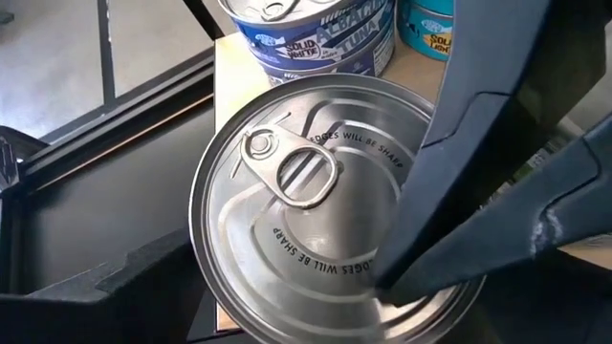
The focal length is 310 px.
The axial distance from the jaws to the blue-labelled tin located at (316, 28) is 6.4 centimetres.
